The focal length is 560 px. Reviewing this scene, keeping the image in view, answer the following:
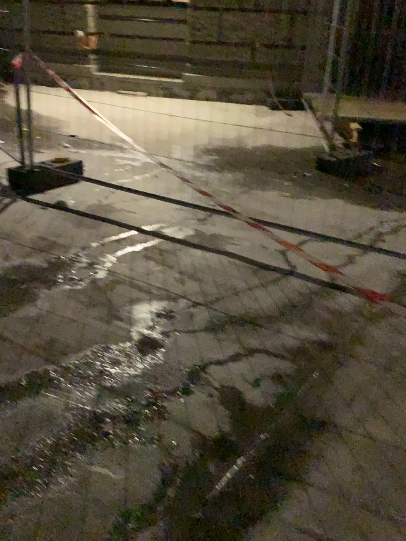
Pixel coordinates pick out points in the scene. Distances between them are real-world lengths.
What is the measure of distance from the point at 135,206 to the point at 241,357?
6.66 ft

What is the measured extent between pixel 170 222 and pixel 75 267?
3.05 ft

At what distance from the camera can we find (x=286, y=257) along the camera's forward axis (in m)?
3.56

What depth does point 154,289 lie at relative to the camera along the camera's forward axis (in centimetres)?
307

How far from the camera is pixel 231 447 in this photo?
2.00 meters

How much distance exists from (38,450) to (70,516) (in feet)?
1.02

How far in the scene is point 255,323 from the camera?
279 cm

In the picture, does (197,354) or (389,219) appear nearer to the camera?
(197,354)

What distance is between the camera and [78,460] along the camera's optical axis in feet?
6.17

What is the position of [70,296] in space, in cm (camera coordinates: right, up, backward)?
(-69, -14, -293)

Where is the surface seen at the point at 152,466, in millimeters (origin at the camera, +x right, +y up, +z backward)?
(-168, -641, -1890)

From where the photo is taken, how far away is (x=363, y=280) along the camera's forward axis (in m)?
3.32

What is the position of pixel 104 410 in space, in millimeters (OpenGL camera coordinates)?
(-366, -518, -2120)

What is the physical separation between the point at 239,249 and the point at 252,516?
2.08 m

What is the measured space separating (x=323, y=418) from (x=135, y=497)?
779mm

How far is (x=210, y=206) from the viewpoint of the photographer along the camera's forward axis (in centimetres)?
428

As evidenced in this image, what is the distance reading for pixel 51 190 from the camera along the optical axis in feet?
14.7

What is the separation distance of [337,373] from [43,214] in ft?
8.15

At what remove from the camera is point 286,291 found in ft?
10.3
